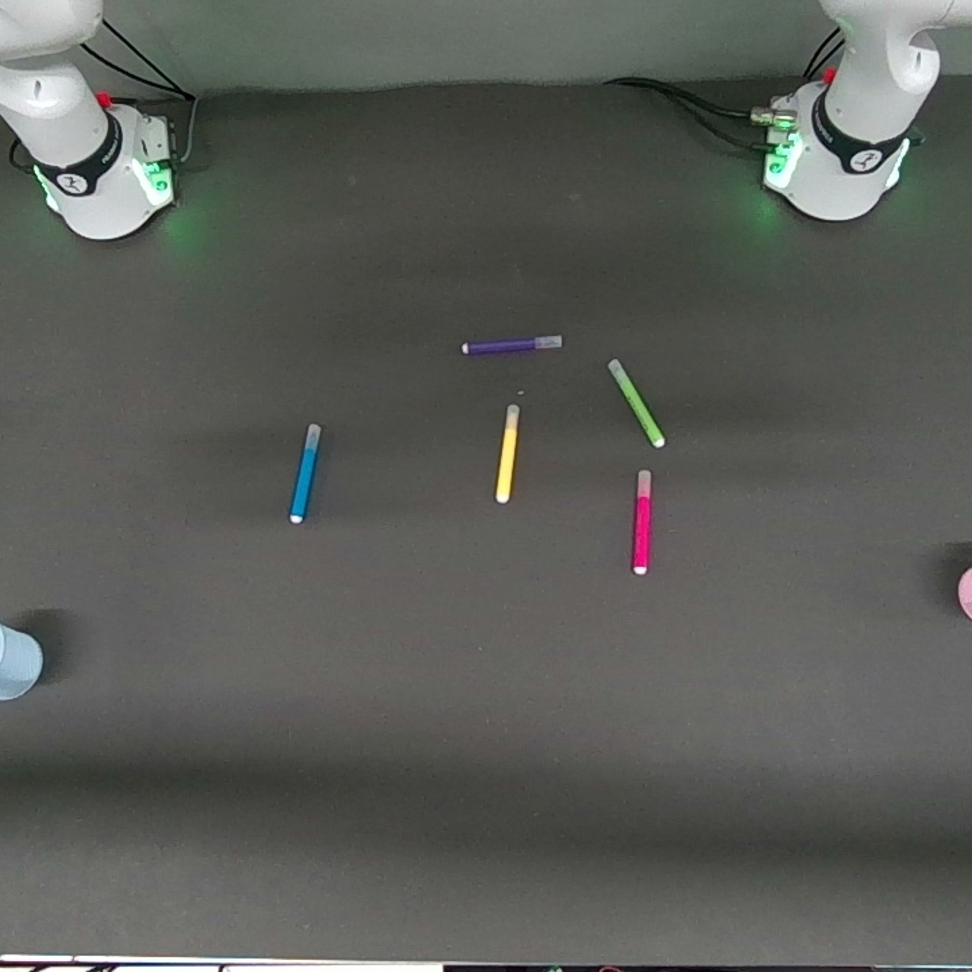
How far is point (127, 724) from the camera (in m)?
1.024
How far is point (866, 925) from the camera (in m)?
0.921
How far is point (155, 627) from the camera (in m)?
1.065
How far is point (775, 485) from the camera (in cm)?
109.4
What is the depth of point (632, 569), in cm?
106.4
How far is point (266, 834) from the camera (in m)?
0.983
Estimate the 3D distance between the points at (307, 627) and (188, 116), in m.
0.805
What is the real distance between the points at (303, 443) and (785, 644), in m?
0.639
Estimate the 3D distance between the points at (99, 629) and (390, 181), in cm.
73.0
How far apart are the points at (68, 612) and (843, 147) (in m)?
1.128
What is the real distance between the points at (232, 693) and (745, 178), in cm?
98.6
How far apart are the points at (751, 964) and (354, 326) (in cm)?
89.0
